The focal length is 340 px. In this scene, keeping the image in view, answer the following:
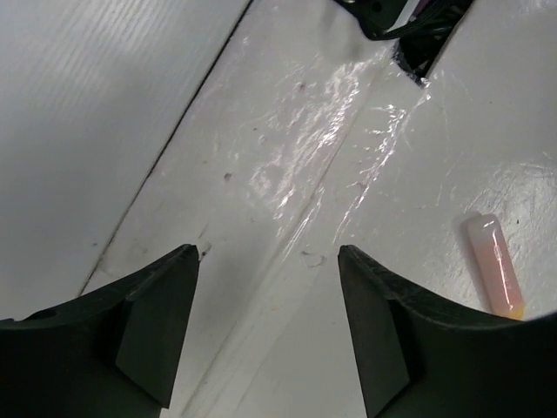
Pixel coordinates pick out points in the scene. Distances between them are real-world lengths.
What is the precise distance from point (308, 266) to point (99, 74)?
16.6 centimetres

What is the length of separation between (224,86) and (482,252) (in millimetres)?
214

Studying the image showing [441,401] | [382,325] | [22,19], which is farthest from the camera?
[22,19]

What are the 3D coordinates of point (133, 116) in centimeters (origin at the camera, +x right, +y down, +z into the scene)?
(-8.3, -5.5, 19.2)

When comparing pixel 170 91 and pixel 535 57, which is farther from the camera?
pixel 535 57

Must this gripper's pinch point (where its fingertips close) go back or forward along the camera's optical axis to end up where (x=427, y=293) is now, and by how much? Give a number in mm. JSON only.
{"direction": "back", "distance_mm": 59}

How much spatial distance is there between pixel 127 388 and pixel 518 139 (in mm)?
286

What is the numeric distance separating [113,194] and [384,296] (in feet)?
0.541

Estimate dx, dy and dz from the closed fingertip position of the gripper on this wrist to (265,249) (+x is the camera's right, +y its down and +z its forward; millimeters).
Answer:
(-4, 6, 65)

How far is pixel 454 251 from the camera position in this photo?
9.68 inches

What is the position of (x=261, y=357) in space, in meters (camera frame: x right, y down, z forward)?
(-0.013, 0.094, 0.222)

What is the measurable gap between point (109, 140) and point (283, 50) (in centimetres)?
11.5

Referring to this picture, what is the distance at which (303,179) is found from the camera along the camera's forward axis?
0.216 m

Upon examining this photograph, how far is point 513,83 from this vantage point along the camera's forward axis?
24.2 centimetres

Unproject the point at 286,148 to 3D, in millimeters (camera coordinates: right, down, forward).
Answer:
(4, -40, 211)

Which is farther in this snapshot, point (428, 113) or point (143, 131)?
point (428, 113)

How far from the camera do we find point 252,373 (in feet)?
0.729

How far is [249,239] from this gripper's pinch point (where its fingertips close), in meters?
0.064

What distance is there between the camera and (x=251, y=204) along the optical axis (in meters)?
0.210

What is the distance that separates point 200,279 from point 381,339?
5.55 inches

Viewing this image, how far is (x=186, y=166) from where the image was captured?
7.84 inches

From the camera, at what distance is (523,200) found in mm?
254

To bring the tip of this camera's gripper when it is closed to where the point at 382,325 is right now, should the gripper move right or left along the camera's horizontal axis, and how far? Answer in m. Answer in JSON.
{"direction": "right", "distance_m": 0.032}

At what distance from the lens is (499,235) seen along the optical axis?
246 millimetres

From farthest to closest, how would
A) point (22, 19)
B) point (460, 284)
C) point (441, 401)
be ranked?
point (460, 284)
point (22, 19)
point (441, 401)

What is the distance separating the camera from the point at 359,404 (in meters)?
0.241

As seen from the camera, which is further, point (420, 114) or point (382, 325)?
point (420, 114)
